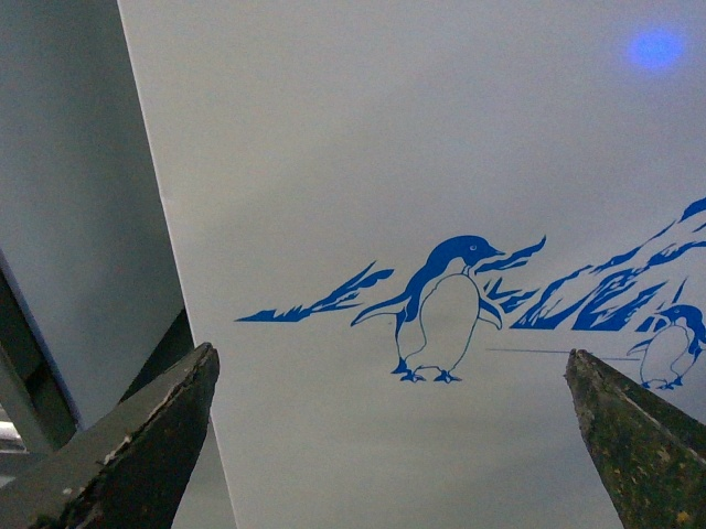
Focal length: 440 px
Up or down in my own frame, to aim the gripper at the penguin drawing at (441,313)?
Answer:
down
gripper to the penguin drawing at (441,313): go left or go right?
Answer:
right
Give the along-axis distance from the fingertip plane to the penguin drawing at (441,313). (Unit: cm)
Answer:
15.3
